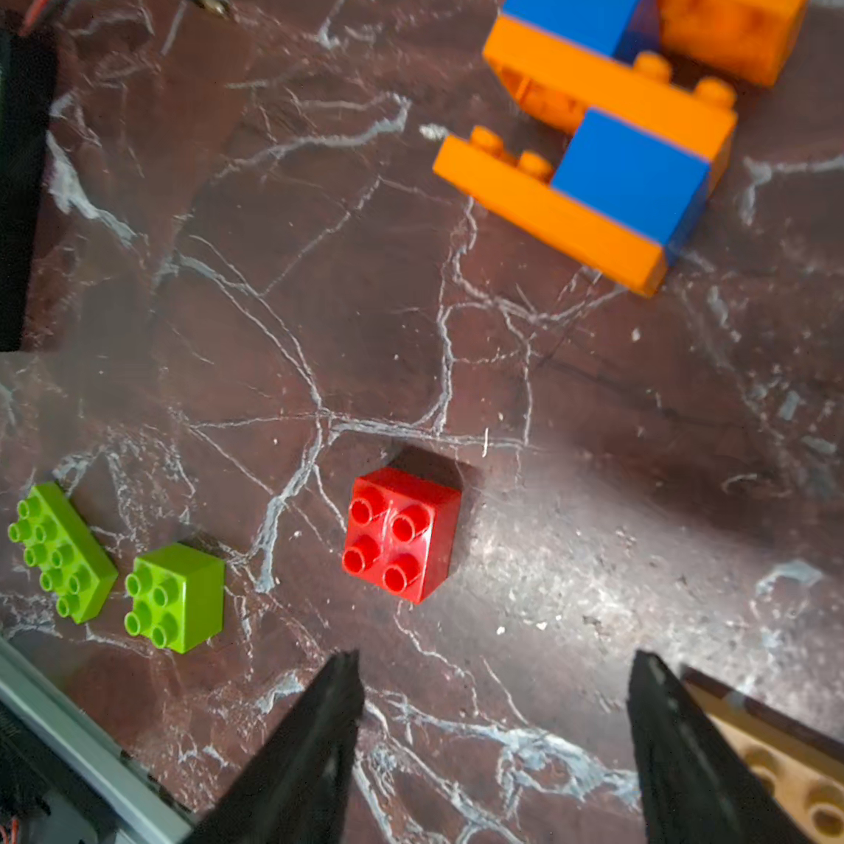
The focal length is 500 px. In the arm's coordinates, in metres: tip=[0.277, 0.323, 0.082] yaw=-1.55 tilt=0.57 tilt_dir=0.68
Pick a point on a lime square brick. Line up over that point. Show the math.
Lime square brick: pixel (175, 581)
Where the gripper would land: (572, 558)
Error right in the picture ~ -0.160 m
Error up in the picture ~ -0.025 m
Picture right, in the arm's axes = (cos(yaw), sin(yaw)) = (cos(-1.55), sin(-1.55)) = (0.021, -1.000)
Picture up, in the arm's axes = (-sin(yaw), cos(yaw)) = (1.000, 0.021)
Move = error right * picture right + error up * picture up = -0.160 * (0.021, -1.000) + (-0.025) * (1.000, 0.021) = (-0.028, 0.159) m
Goal = tip + move = (0.277, 0.323) + (-0.028, 0.159) = (0.249, 0.482) m
Length of the move = sqrt((-0.028)**2 + 0.159**2) = 0.161 m
Already lined up (within 0.02 m)? 0.161 >= 0.02, so no
